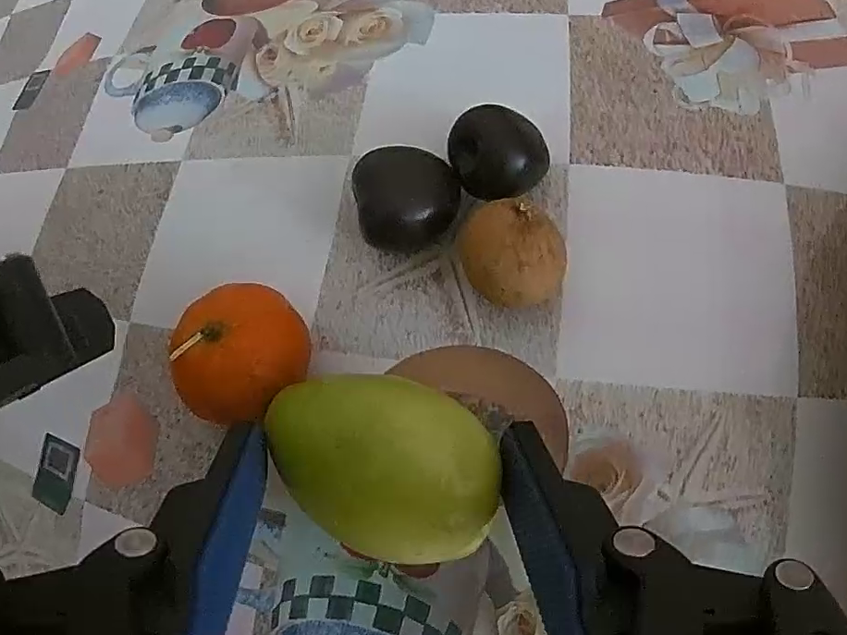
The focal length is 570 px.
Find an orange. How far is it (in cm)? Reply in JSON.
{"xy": [242, 353], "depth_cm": 12.7}
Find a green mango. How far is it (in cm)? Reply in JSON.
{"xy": [386, 469], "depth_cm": 10.2}
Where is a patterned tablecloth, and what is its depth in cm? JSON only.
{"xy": [677, 265], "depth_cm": 13.4}
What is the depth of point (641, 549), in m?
0.068
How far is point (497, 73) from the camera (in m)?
0.168
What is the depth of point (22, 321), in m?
0.078
